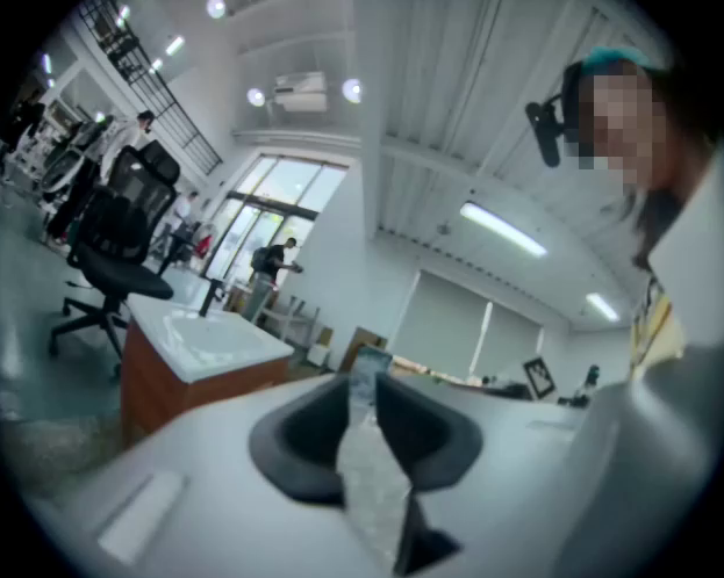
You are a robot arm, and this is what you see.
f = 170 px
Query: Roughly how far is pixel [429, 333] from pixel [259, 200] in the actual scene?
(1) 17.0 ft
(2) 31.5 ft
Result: (1)
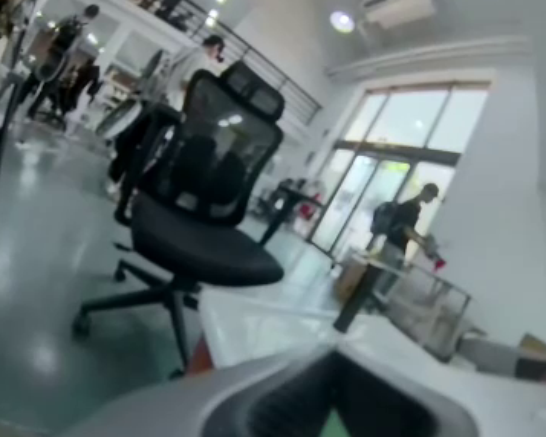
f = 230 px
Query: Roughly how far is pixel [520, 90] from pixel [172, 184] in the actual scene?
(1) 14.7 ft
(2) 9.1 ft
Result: (1)
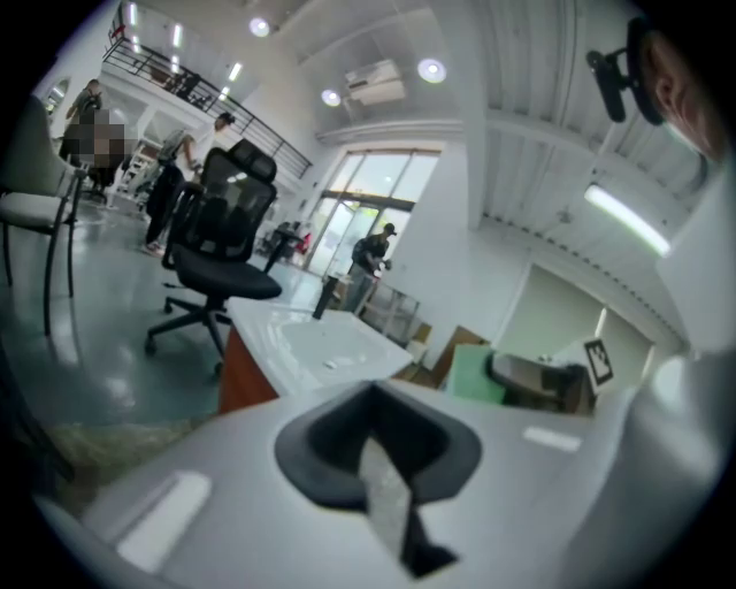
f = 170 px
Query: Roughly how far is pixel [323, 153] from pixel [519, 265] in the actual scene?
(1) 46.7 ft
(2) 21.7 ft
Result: (2)
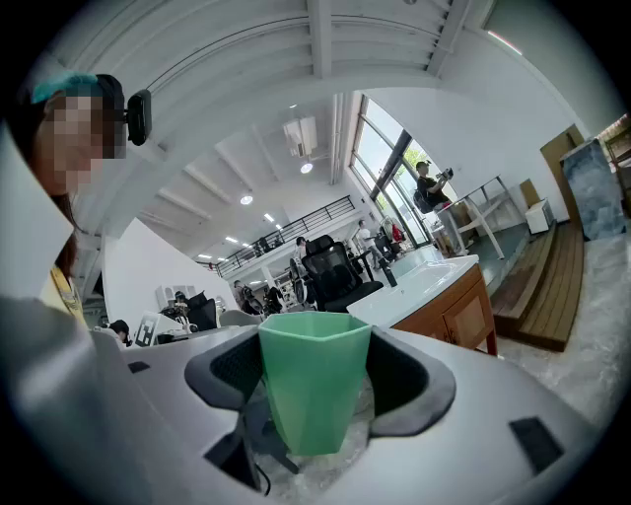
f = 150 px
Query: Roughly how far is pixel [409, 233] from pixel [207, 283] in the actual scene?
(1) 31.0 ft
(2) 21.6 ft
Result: (2)
